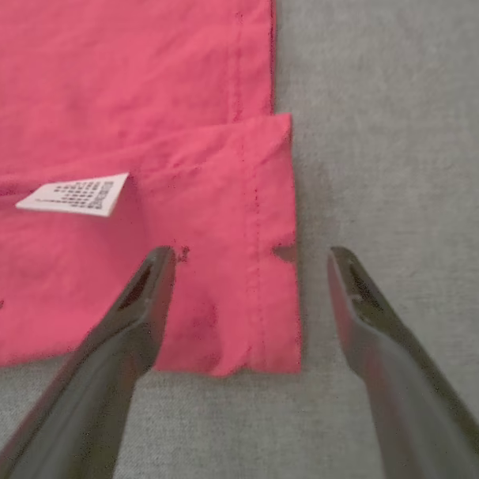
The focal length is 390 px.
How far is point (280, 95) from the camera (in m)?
0.15
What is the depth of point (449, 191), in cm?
13.8
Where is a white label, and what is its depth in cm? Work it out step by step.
Location: (84, 197)
Endpoints: (17, 207), (119, 194)
Span in the image = √((119 - 17)² + (207 - 194)²) = 103 px
Actual span ≈ 3.6 cm
Depth = focal length × actual span / span in the image = 390 × 3.6 / 103 = 13.6 cm
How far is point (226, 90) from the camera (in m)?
0.15
